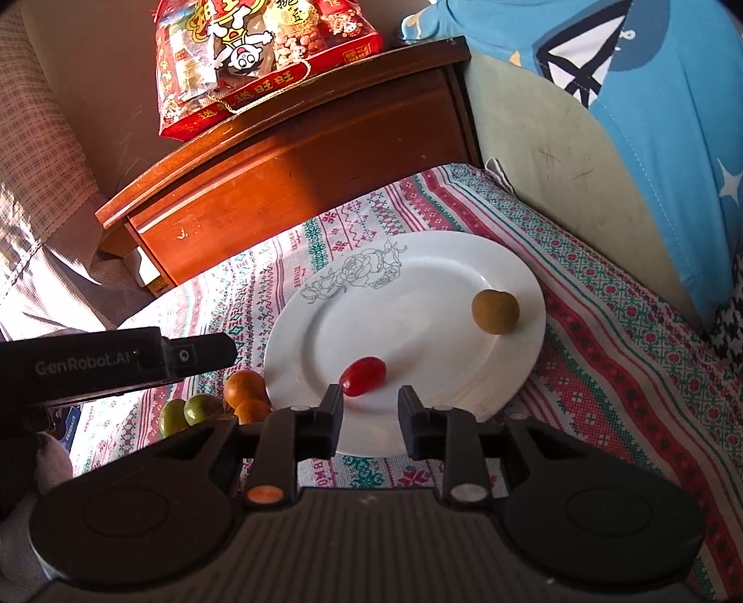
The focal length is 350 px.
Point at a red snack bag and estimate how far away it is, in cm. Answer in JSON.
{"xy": [260, 60], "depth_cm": 41.9}
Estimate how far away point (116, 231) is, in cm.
59.4
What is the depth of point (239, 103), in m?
0.48
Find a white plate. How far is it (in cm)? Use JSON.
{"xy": [418, 278], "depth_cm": 27.9}
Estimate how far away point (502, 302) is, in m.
0.20
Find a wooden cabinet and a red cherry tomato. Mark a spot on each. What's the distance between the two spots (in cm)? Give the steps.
Wooden cabinet: pixel (297, 153), depth: about 35.8 cm
Red cherry tomato: pixel (362, 376), depth: about 20.7 cm
Offset in the image plane: about 23.1 cm
Depth offset = 35.8 - 20.7 = 15.1 cm
Total distance = sqrt(offset in the image plane^2 + depth offset^2) = sqrt(23.1^2 + 15.1^2) = 27.6 cm
